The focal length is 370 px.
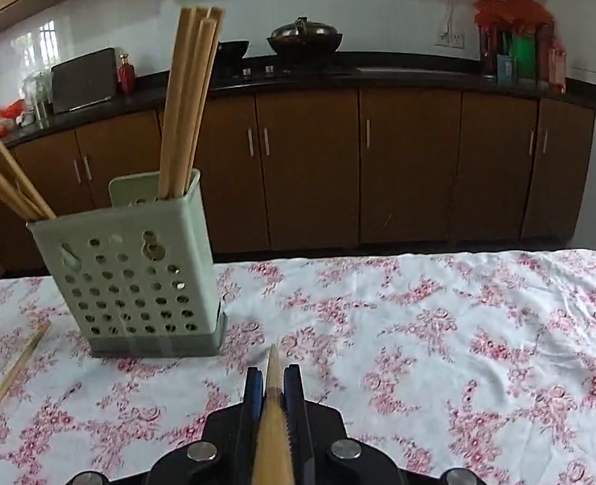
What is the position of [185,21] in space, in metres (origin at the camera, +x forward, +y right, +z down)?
(0.143, -0.049, -0.103)

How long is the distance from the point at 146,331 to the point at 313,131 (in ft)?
3.755

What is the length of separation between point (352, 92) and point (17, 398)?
127.9cm

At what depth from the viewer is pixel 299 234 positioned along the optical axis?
4.920 ft

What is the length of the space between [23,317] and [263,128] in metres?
1.094

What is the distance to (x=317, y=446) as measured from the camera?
0.075 metres

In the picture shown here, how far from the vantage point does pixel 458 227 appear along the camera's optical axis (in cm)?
148.5

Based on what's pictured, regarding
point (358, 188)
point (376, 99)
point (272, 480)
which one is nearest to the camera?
point (272, 480)

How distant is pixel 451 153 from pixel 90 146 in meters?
1.408

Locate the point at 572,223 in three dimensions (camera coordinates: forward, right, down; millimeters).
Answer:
(1462, 1345, -135)

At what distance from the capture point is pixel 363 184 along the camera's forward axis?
1401mm

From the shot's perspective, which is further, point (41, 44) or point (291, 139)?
point (41, 44)

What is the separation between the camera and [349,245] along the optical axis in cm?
152.9

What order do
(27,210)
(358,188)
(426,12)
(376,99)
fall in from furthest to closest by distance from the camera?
(426,12) → (358,188) → (376,99) → (27,210)

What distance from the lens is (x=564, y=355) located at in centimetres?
25.1

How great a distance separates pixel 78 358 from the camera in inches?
11.07

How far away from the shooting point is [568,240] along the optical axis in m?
1.521

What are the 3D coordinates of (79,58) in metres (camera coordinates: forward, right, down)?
(1.535, -1.111, -1.004)

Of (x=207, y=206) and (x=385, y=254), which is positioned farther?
(x=385, y=254)

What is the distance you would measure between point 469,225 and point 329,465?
1593 mm

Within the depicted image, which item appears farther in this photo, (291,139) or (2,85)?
(2,85)

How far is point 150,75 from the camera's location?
1651 millimetres

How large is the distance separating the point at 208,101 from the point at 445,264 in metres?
1.106
